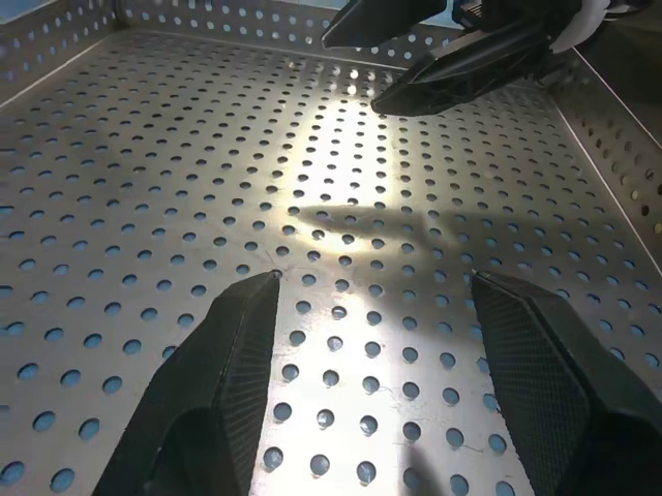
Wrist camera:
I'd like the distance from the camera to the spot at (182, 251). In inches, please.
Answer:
7.4 in or so.
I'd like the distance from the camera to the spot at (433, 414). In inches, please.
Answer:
5.7 in or so.
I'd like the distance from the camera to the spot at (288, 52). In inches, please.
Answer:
14.3 in or so.
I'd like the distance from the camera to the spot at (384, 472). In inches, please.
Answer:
5.2 in or so.
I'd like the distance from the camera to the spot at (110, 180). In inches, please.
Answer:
8.6 in or so.
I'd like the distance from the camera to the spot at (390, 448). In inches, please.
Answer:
5.4 in or so.
